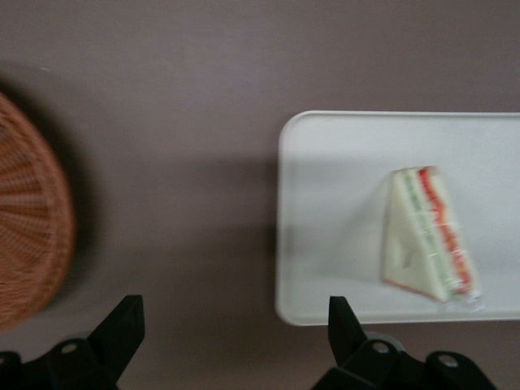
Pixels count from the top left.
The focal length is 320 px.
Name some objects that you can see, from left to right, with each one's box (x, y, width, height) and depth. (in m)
- brown wicker basket: [0, 94, 76, 236]; 0.348 m
- white tray: [276, 111, 244, 214]; 0.358 m
- wrapped sandwich: [384, 167, 97, 135]; 0.295 m

